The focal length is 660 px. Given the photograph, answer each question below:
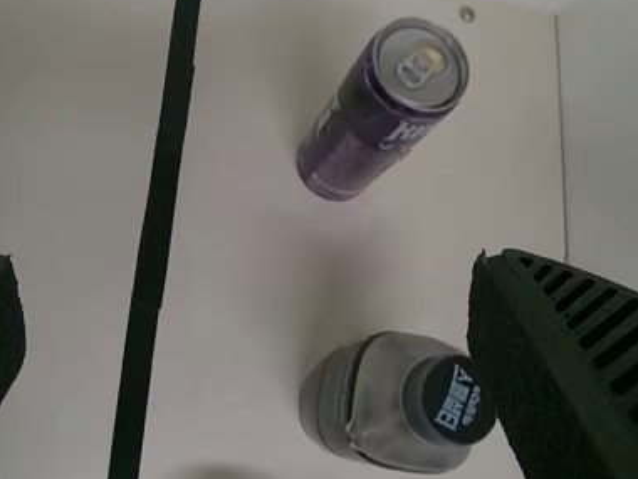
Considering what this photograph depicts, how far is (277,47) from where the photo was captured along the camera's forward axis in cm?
49.5

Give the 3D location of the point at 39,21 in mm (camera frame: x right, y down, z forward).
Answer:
(-194, -152, 447)

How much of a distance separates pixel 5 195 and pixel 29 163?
26 mm

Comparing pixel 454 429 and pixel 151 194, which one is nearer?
pixel 454 429

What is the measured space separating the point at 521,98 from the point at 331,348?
10.44 inches

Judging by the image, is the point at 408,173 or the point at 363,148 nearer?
the point at 363,148

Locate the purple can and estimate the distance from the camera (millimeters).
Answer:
[376,113], 350 millimeters

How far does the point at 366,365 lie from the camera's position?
1.084 ft

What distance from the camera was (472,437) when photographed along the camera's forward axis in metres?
0.287

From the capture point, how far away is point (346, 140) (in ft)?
1.277

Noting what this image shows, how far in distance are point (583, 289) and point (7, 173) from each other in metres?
0.400

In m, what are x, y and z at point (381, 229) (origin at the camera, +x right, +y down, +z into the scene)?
(0.045, -0.007, 0.482)

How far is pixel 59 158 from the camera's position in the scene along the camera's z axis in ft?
1.405

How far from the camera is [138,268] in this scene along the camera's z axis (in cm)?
42.6

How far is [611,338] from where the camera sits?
88 mm

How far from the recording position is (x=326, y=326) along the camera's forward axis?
45.2 centimetres

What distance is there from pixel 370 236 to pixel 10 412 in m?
0.261

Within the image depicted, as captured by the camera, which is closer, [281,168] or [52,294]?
[52,294]
